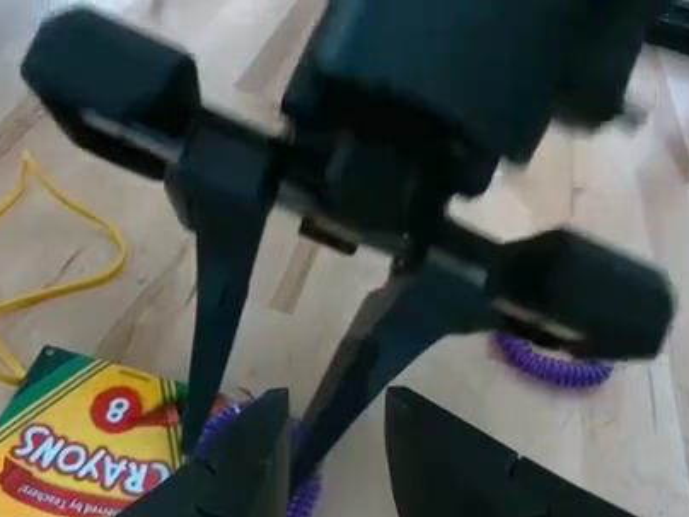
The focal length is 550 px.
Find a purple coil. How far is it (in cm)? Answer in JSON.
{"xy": [577, 374], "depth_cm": 23.7}
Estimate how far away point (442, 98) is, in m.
0.109
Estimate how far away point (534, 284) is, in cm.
14.9
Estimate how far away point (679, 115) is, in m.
0.421
